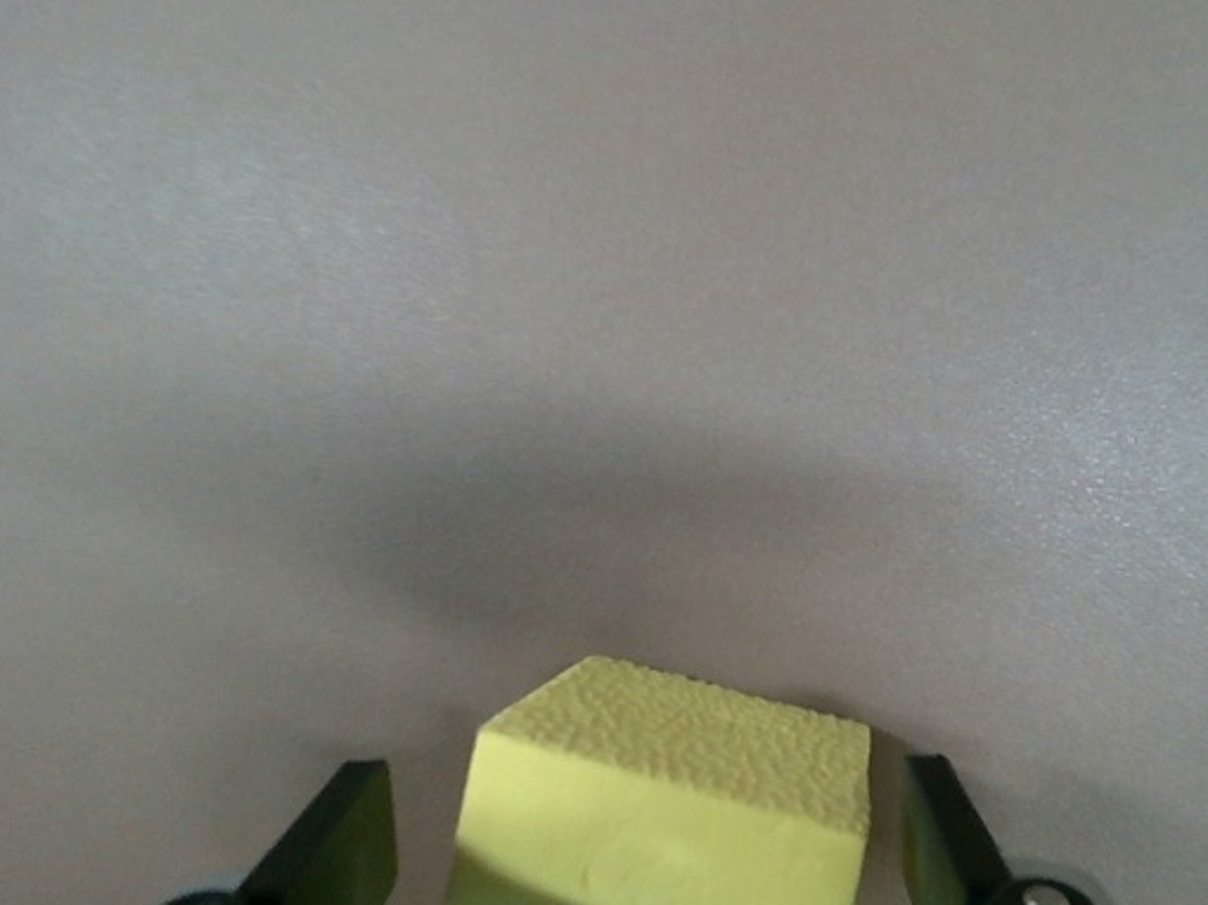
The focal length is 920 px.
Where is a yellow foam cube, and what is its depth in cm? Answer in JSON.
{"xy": [664, 828], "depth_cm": 12.6}
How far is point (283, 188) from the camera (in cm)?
20.8
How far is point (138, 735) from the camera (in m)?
0.208
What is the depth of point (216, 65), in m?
0.213
